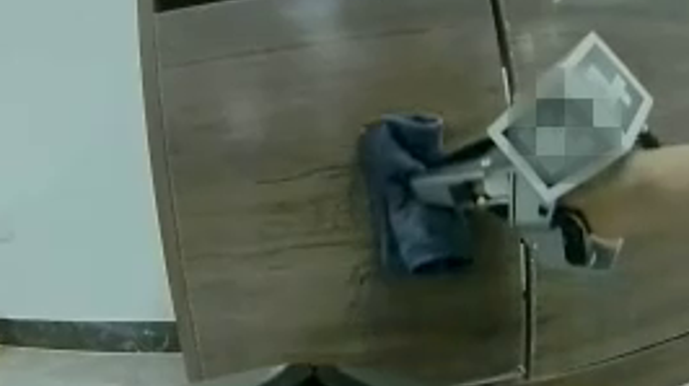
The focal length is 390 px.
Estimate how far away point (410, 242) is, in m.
0.336
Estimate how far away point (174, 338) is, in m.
0.950
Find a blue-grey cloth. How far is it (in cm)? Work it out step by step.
Position in the image: (415, 239)
Opposite edges: (398, 114), (429, 274)
Size in pixels = sqrt((429 - 398)**2 + (274 - 114)**2) = 163 px
Real size ~ 14.7 cm
Distance from the camera = focal length * real size / size in pixels = 390 * 14.7 / 163 = 35.2 cm
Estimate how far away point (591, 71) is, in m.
0.199
